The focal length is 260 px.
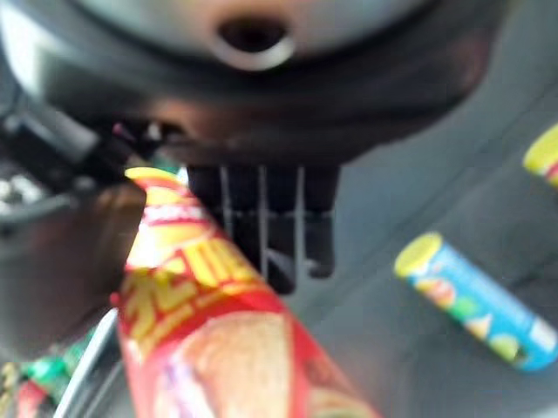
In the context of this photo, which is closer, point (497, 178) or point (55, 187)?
point (55, 187)

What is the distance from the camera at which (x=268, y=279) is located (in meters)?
0.114

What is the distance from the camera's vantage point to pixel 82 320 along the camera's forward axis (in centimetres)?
7.6

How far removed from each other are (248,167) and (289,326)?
0.054 meters

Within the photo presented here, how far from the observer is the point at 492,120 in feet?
1.276

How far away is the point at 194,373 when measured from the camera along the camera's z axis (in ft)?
0.204

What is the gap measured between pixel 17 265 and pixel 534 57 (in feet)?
1.831

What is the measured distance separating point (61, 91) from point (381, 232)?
0.497 m

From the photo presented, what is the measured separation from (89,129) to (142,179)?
5.3 centimetres

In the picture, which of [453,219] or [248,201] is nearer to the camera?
[248,201]

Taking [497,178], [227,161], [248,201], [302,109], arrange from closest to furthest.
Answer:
[302,109] → [227,161] → [248,201] → [497,178]

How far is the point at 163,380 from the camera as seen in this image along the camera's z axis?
0.064 meters

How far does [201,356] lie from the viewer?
6.4cm

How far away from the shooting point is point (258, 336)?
0.070m

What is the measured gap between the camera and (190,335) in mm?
68

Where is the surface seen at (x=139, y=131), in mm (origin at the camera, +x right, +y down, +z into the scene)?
(-32, -20, 62)

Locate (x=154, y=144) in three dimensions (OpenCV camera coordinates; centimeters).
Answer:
(-3.0, -1.8, 6.5)

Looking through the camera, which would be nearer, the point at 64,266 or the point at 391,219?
the point at 64,266

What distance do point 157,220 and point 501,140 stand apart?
49.1 centimetres

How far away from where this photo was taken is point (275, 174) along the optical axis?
3.84 inches

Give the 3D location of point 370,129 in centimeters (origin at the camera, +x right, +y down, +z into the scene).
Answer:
(2.1, -2.1, 6.1)

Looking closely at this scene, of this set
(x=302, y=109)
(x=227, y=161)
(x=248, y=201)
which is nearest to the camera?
(x=302, y=109)
